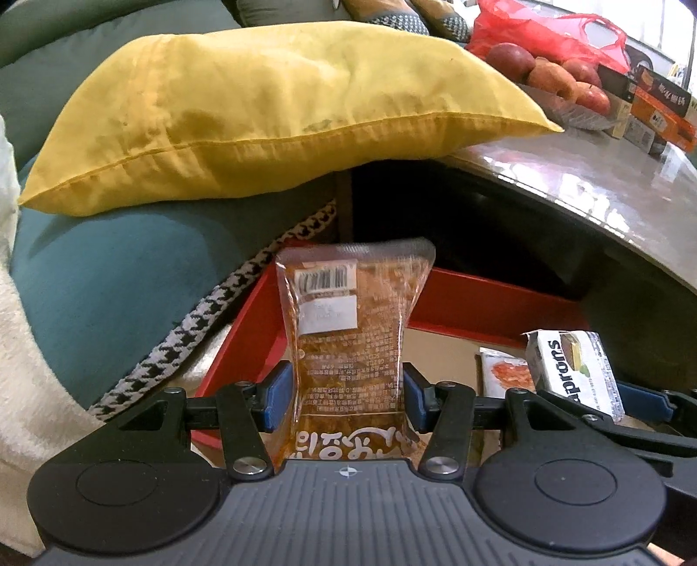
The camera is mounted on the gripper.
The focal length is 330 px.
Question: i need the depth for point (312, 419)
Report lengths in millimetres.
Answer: I'd estimate 137 millimetres.

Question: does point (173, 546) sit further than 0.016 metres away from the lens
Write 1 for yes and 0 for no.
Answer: 1

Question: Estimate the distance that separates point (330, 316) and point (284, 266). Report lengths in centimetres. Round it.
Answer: It's about 4 centimetres.

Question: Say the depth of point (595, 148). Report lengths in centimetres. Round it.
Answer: The depth is 30 centimetres.

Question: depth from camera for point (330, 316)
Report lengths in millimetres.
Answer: 151 millimetres or so.

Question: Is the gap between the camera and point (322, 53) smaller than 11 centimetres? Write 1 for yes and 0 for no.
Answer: 0

